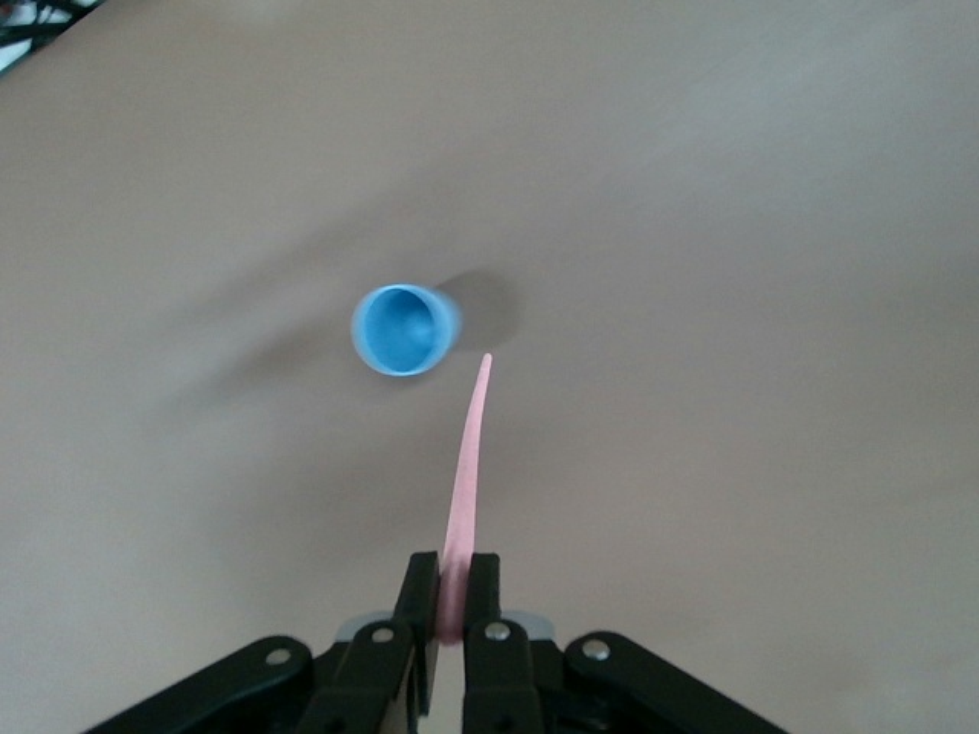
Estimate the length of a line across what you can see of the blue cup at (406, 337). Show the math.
Physical size ≈ 8.5 cm
Edge pixels: (406, 285), (406, 375)
Size in the image = 375 − 285 = 90 px
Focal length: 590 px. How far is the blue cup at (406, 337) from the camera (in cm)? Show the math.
Depth = focal length × physical size ÷ size in the image = 590 × 8.5 ÷ 90 = 55.7 cm
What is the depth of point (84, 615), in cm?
77.3
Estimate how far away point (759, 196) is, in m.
0.537
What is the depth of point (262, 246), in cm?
63.1
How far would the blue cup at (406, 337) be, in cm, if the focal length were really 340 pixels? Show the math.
Depth = focal length × physical size ÷ size in the image = 340 × 8.5 ÷ 90 = 32.1 cm
